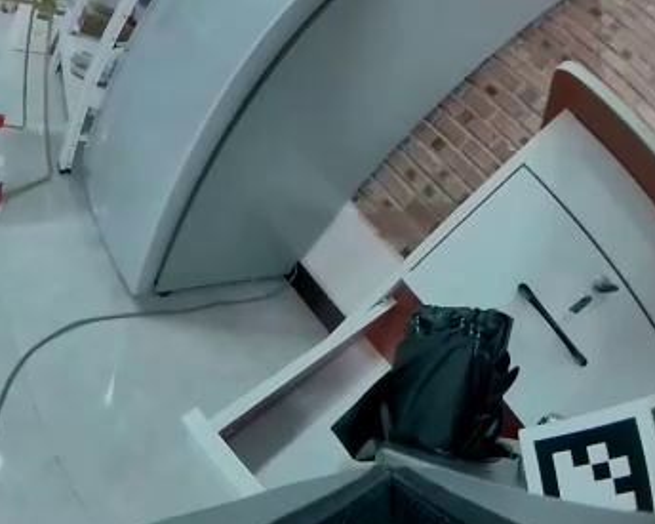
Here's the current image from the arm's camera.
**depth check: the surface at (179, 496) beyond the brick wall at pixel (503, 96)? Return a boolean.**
false

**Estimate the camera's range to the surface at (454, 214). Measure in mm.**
306 millimetres from the camera.

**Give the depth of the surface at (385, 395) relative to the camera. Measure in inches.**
Maybe 7 inches.

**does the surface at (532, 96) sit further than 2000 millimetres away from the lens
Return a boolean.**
false

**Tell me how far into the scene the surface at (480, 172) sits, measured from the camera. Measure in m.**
Roughly 0.78 metres.

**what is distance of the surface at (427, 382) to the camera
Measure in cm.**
17 centimetres or so.

